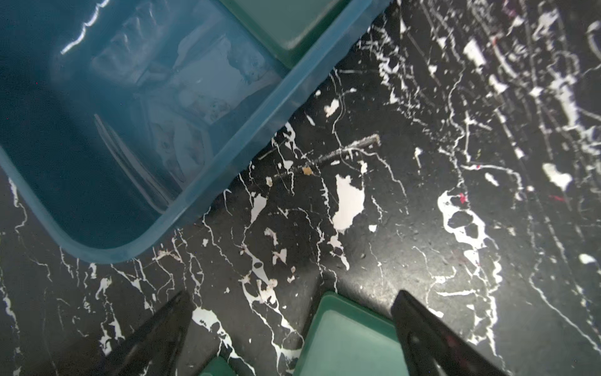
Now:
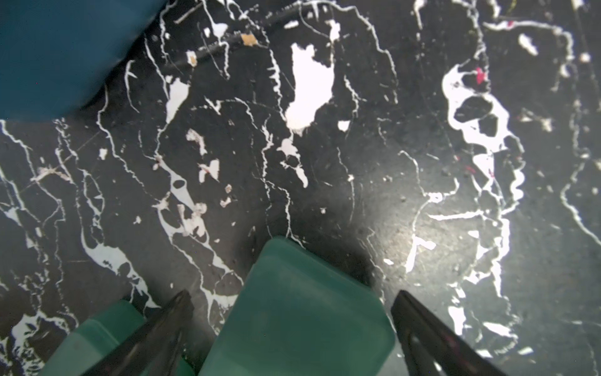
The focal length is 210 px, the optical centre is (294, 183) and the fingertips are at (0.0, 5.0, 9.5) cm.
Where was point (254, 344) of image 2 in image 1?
out of view
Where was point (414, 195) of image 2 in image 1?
[425, 277]
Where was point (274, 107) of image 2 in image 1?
[325, 214]
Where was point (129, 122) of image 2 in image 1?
[224, 221]
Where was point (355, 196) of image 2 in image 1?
[383, 277]
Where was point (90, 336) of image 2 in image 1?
out of view
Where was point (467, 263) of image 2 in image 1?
[468, 328]
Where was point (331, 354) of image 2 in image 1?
out of view
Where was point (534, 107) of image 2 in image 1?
[501, 220]
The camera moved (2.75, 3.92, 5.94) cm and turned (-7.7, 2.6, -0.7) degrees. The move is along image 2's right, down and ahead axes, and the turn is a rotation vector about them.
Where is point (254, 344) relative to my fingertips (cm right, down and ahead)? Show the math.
Same point in image 1: out of view, so can't triangulate
Depth by eye ≈ 9.3 cm
Right of the camera ≈ -1.7 cm
Down from the camera ≈ 6.7 cm
Offset = (right, down, depth) − fingertips = (-1.7, 6.7, 9.3) − (0.0, 5.0, 9.5) = (-1.7, 1.7, -0.2) cm
Would closing now pinch that exact spot? maybe
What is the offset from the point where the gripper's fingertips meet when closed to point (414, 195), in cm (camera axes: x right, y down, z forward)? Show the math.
Same point in image 1: (425, 277)
Lens distortion: small, but non-square pixels can throw off triangulation
Depth by eye ≈ 10.8 cm
Right of the camera = (x − centre x) × depth ÷ focal length = (414 − 294) × 10.8 ÷ 210 = 6.2 cm
Down from the camera = (y − centre y) × depth ÷ focal length = (195 − 183) × 10.8 ÷ 210 = 0.6 cm
Offset = (right, down, depth) − fingertips = (6.2, 0.6, 10.8) − (0.0, 5.0, 9.5) = (6.2, -4.4, 1.3) cm
Would closing now pinch that exact spot? no
